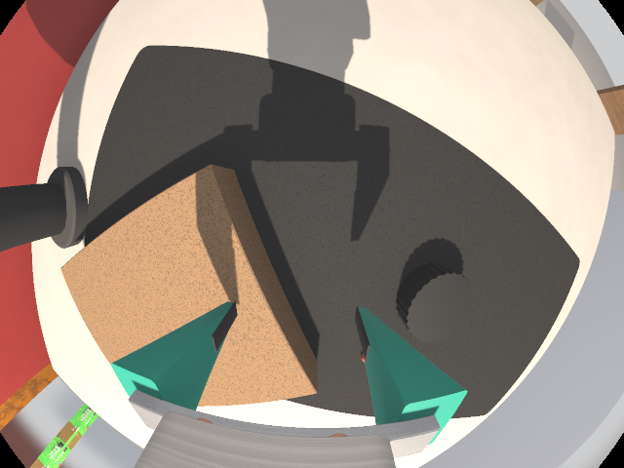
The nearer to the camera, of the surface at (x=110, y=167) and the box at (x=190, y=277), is the box at (x=190, y=277).
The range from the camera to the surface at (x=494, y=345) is 180mm.
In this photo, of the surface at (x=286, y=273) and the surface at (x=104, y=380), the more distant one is the surface at (x=104, y=380).
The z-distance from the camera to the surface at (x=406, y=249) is 160mm.
